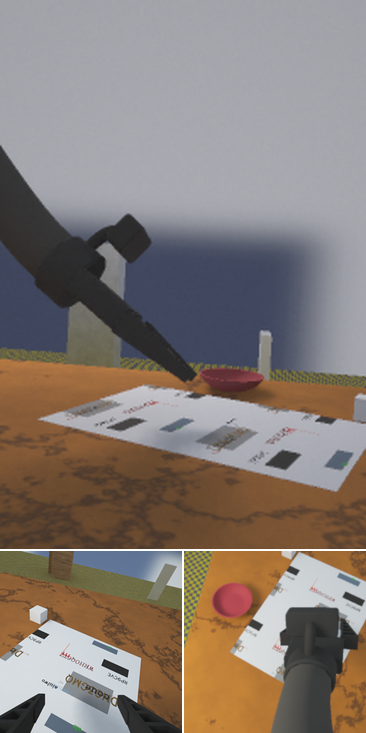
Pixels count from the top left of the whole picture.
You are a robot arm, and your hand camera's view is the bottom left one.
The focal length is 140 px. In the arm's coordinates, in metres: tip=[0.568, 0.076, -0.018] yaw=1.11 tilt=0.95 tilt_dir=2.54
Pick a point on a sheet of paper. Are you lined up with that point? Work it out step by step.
Sheet of paper: pixel (68, 685)
Where the gripper would land if it went straight down: (73, 719)
Gap right in the picture ≈ -0.010 m
Gap up in the picture ≈ 0.044 m
Picture right, in the arm's axes = (cos(yaw), sin(yaw)) = (cos(1.11), sin(1.11)) = (0.445, 0.896)
Picture up, in the arm's axes = (-sin(yaw), cos(yaw)) = (-0.896, 0.445)
Move = gap right × picture right + gap up × picture up = -0.010 × (0.445, 0.896) + 0.044 × (-0.896, 0.445) = (-0.044, 0.011) m
Target = tip + move = (0.568, 0.076) + (-0.044, 0.011) = (0.524, 0.087) m
Distance to move = √((-0.044)² + 0.011²) = 0.045 m
Lined up (within 0.02 m)? 0.045 ≥ 0.02, so no
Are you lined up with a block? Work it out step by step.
Block: pixel (38, 614)
Where the gripper would land if it went straight down: (73, 719)
Gap right in the picture ≈ -0.086 m
Gap up in the picture ≈ 0.180 m
Picture right, in the arm's axes = (cos(yaw), sin(yaw)) = (cos(1.11), sin(1.11)) = (0.445, 0.896)
Picture up, in the arm's axes = (-sin(yaw), cos(yaw)) = (-0.896, 0.445)
Move = gap right × picture right + gap up × picture up = -0.086 × (0.445, 0.896) + 0.180 × (-0.896, 0.445) = (-0.200, 0.003) m
Target = tip + move = (0.568, 0.076) + (-0.200, 0.003) = (0.368, 0.079) m
Distance to move = √((-0.200)² + 0.003²) = 0.200 m
Lined up (within 0.02 m)? 0.200 ≥ 0.02, so no
